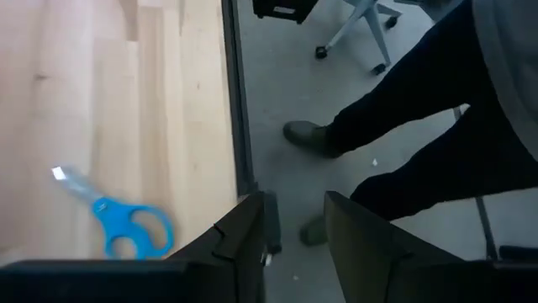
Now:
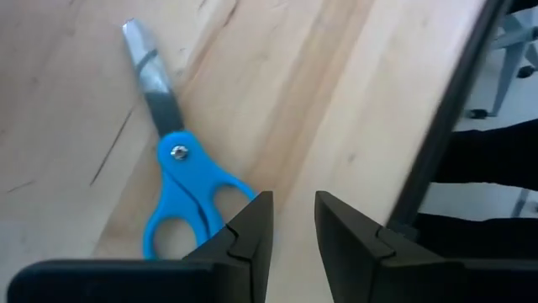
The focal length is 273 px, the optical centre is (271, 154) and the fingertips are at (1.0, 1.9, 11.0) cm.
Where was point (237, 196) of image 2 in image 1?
[142, 213]
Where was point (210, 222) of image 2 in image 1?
[135, 230]
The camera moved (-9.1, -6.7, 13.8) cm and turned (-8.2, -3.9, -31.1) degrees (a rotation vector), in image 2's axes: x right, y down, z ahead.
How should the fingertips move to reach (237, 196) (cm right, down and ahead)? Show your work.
In image 1: (142, 213)
Lens distortion: small
Corrected for the turn = (142, 213) rotated by (8.2, 3.9, 31.1) degrees = (162, 106)
Disparity in y = 106 − 196 = -90 px
Pixels from centre = 106 − 154 = -48 px
Depth = (focal length × move down − pixels from centre × move ahead) / disparity = (273 × (-6.7) − (-48) × 13.8) / (-90) = (-1829.1 − (-662.4)) / (-90) = -1166.7 / (-90) = 13.0 cm
Right of the camera = (x − centre x) × depth / focal length = (237 − 271) × 13.0 / 273 = -1.6 cm
Down from the camera = (y − centre y) × depth / focal length = (196 − 154) × 13.0 / 273 = 2.0 cm
Offset = (right, down, depth) − fingertips = (-1.6, 2.0, 13.0) − (1.0, 1.9, 11.0) = (-2.6, 0.1, 2.0) cm
Between the fingers? no
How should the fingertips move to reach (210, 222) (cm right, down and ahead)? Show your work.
In image 1: (135, 230)
Lens distortion: small
Corrected for the turn = (135, 230) rotated by (8.2, 3.9, 31.1) degrees = (149, 117)
Disparity in y = 117 − 222 = -105 px
Pixels from centre = 117 − 154 = -37 px
Depth = (focal length × move down − pixels from centre × move ahead) / disparity = (273 × (-6.7) − (-37) × 13.8) / (-105) = (-1829.1 − (-510.6)) / (-105) = -1318.5 / (-105) = 12.6 cm
Right of the camera = (x − centre x) × depth / focal length = (210 − 271) × 12.6 / 273 = -2.8 cm
Down from the camera = (y − centre y) × depth / focal length = (222 − 154) × 12.6 / 273 = 3.1 cm
Offset = (right, down, depth) − fingertips = (-2.8, 3.1, 12.6) − (1.0, 1.9, 11.0) = (-3.8, 1.2, 1.6) cm
Between the fingers? maybe
